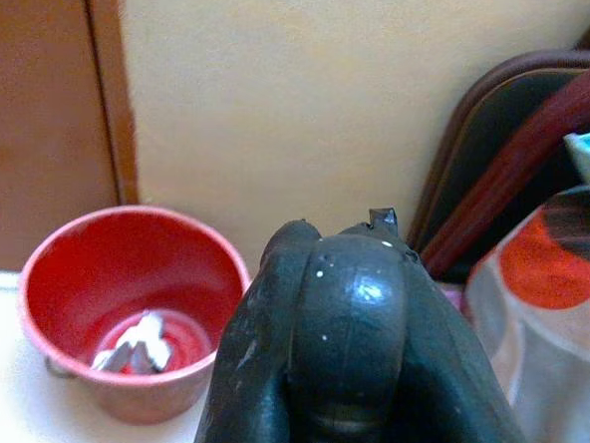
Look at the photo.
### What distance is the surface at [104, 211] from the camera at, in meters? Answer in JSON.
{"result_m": 0.624}

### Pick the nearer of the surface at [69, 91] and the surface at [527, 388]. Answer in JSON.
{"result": "surface at [527, 388]"}

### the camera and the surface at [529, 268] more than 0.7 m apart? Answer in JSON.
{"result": false}

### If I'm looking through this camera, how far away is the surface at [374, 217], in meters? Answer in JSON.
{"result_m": 0.095}

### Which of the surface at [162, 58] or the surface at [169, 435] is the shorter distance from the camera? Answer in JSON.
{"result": "surface at [162, 58]"}

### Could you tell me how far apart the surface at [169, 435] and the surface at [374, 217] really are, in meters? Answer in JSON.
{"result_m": 0.750}

